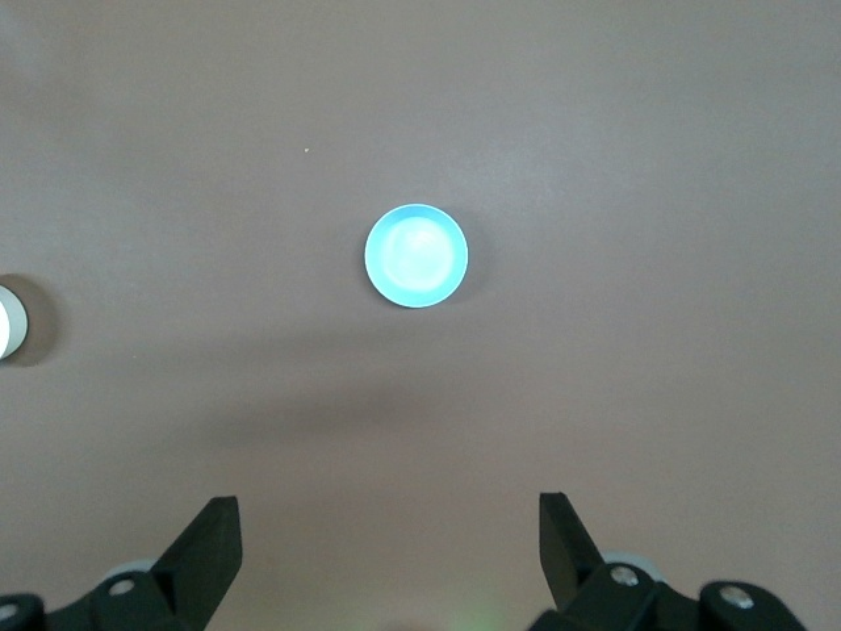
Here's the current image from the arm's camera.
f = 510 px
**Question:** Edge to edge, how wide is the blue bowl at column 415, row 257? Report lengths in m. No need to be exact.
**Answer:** Roughly 0.12 m.

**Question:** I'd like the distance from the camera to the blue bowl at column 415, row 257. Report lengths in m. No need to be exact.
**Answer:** Roughly 0.62 m.

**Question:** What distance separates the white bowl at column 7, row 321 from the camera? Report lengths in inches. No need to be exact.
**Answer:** Roughly 24 in.

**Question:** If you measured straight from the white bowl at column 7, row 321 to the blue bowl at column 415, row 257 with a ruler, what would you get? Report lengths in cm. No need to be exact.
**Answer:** Roughly 49 cm.

